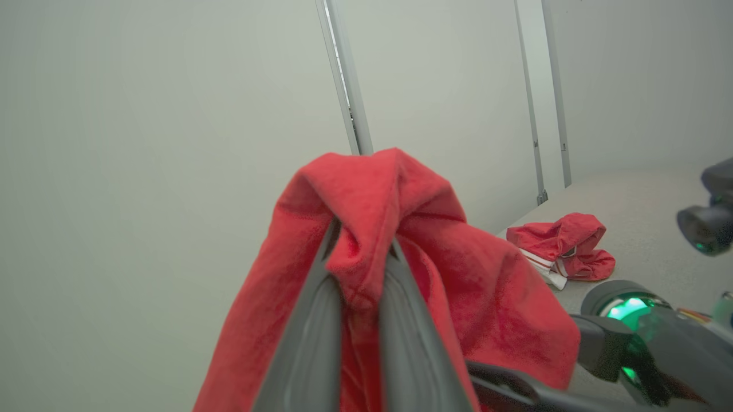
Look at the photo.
Q1. Along the viewing direction, how far away is the surface at [64, 309]?
A1. Roughly 45 cm.

Q2. In this picture, how far from the camera is the surface at [563, 144]?
A2. Maybe 134 cm.

Q3. Depth reading at the surface at [513, 106]?
A3. Its depth is about 132 cm.

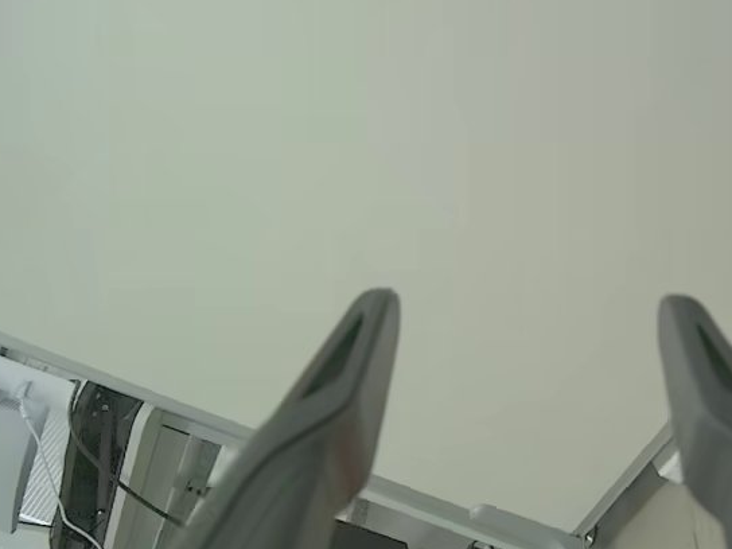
Q4. Along the viewing direction, how far away is the surface at [106, 472]?
A4. Roughly 129 cm.

Q5. In this picture, how far from the camera is the surface at [111, 421]?
A5. Maybe 125 cm.

Q6. Depth reading at the surface at [421, 424]?
A6. Its depth is about 96 cm.

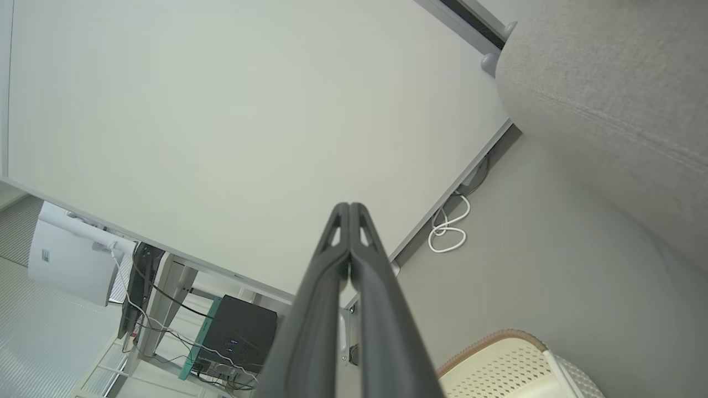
Q7. Along the viewing direction, how far away is the surface at [474, 155]?
A7. Roughly 77 cm.

Q8. In this picture, how far from the camera is the surface at [219, 237]?
A8. Maybe 88 cm.

Q9. Depth reading at the surface at [105, 245]?
A9. Its depth is about 108 cm.

